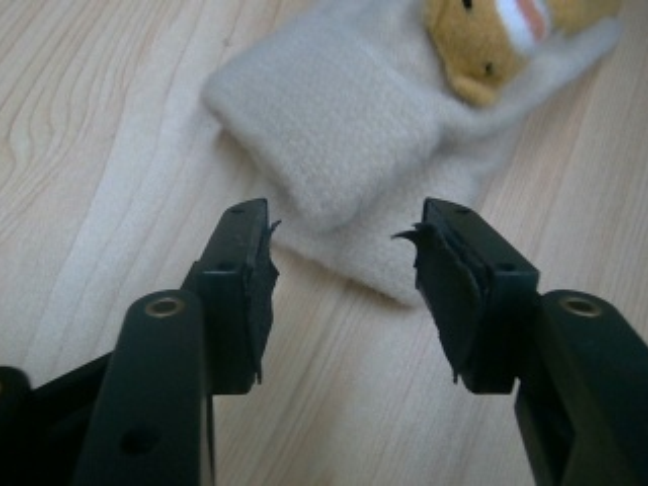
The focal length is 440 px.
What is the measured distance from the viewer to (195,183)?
0.166m

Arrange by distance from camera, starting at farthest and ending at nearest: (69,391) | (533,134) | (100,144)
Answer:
1. (533,134)
2. (100,144)
3. (69,391)

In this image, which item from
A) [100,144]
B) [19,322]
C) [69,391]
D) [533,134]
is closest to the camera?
[69,391]

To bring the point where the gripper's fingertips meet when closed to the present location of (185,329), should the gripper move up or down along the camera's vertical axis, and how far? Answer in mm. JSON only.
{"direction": "down", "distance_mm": 18}

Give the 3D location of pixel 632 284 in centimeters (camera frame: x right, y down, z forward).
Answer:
(12.1, 1.6, 17.3)

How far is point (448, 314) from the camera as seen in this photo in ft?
0.303

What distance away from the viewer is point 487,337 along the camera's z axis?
80mm

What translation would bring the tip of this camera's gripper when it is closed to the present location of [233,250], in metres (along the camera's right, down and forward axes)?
(-0.020, 0.006, -0.022)

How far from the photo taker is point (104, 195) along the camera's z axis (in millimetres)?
160

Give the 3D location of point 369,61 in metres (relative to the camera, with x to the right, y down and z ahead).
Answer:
(0.016, -0.063, 0.153)

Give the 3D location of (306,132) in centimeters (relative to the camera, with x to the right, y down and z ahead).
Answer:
(-0.6, -3.7, 14.8)

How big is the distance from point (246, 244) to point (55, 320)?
0.099 metres

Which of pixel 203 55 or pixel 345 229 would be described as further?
pixel 203 55

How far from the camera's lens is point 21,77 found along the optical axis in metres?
0.171

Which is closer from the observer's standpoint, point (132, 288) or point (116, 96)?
point (132, 288)

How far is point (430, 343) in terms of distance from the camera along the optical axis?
0.519ft

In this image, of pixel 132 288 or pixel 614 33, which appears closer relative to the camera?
pixel 132 288

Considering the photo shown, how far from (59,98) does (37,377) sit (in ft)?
0.346

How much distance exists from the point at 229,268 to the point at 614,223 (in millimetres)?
169

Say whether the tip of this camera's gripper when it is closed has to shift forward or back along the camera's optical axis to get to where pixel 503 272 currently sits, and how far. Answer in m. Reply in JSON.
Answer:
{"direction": "back", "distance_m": 0.031}

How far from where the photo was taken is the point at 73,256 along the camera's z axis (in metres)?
0.153

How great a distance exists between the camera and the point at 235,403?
14.5 centimetres

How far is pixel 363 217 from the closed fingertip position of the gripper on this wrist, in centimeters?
4.7

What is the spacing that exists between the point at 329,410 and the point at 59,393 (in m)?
0.098

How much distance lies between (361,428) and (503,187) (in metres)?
0.109

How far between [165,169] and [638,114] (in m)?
0.206

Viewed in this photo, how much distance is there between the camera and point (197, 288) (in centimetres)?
7.8
